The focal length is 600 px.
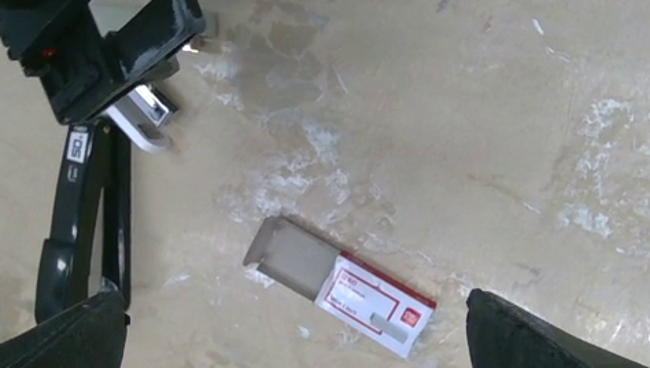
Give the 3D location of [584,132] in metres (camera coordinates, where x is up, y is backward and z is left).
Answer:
(0.028, -0.336, -0.142)

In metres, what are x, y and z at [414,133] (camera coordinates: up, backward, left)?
(0.029, -0.363, -0.053)

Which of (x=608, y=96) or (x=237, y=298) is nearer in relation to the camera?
(x=608, y=96)

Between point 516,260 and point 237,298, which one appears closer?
point 516,260

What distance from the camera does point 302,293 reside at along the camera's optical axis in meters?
0.391

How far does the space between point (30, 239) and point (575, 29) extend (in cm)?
41.1

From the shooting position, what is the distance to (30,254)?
1.526ft

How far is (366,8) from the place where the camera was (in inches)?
14.17

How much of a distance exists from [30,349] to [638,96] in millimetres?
323

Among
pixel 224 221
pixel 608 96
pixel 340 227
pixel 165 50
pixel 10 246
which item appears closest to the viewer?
pixel 165 50

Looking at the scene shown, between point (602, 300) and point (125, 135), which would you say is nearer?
point (602, 300)

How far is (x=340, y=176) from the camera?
1.246 feet

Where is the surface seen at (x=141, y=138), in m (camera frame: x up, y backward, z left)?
(0.029, -0.385, 0.119)

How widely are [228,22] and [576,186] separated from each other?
0.232 m

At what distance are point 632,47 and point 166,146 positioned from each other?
284mm

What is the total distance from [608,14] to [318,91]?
0.536ft

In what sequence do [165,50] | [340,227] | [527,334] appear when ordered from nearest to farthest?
[527,334] < [165,50] < [340,227]

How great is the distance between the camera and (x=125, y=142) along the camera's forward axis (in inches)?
16.36

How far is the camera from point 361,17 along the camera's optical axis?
0.362m

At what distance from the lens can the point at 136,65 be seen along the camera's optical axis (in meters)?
0.257

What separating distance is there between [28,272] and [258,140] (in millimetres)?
235

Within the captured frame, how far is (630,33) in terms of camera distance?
0.323 metres

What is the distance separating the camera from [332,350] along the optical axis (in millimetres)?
400
